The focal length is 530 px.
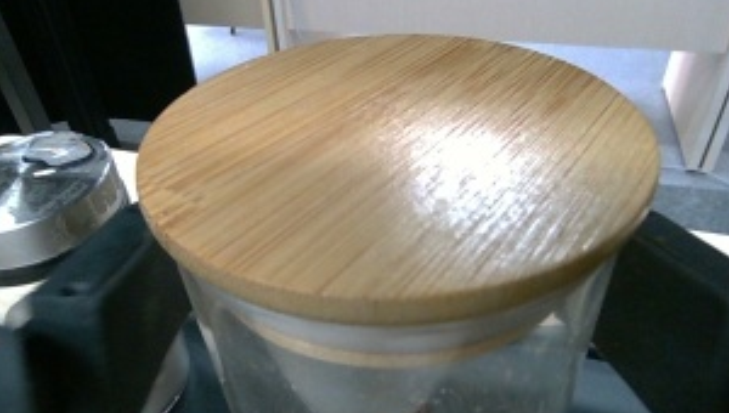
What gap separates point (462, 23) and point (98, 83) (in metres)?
0.983

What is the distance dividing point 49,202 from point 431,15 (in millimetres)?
1418

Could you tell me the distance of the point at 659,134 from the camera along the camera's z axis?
5.365 feet

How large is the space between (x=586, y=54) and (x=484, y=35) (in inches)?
35.66

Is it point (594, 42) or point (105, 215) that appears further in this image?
point (594, 42)

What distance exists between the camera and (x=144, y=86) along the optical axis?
130.7cm

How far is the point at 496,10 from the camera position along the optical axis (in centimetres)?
138.2

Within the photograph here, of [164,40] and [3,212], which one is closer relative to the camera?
[3,212]

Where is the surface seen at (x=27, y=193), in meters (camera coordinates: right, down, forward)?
(-0.099, -0.004, 0.148)

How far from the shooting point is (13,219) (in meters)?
0.140

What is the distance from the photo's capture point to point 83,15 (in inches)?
47.44

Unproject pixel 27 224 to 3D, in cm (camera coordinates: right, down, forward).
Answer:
(-9.2, 0.5, 13.9)

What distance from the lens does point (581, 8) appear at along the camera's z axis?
1324mm

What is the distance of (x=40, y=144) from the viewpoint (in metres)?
0.169

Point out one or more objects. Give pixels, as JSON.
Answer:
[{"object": "star-anise jar", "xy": [397, 185]}]

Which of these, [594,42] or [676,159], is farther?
[676,159]

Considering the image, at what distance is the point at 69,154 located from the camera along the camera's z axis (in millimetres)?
163

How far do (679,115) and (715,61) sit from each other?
28.6 centimetres
